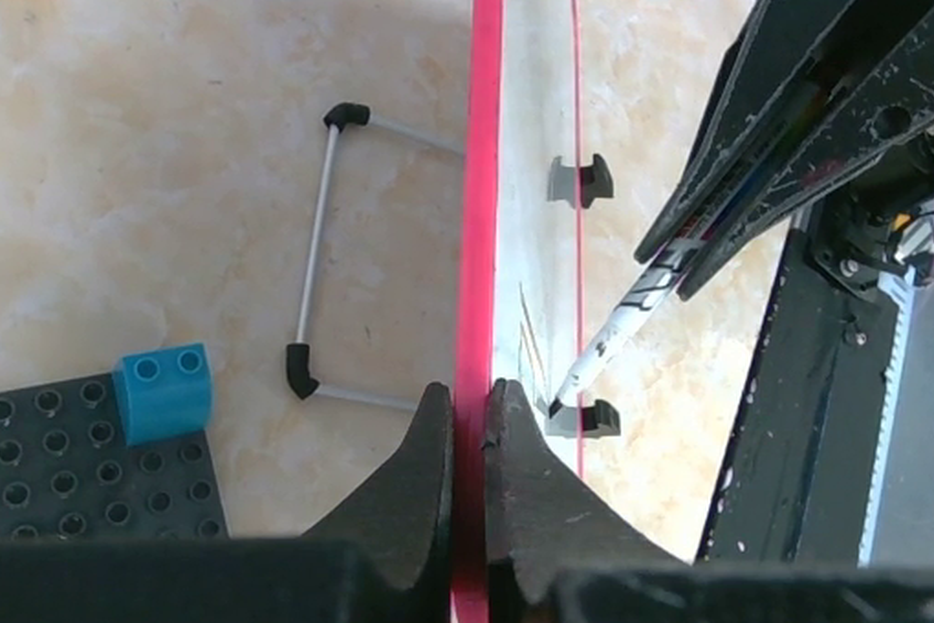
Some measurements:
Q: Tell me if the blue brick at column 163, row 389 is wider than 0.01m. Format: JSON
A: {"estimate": true}
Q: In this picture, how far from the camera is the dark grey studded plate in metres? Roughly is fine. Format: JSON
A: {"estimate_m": 0.29}
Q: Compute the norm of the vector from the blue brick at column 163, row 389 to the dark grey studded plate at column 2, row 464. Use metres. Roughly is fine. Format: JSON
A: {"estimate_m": 0.06}
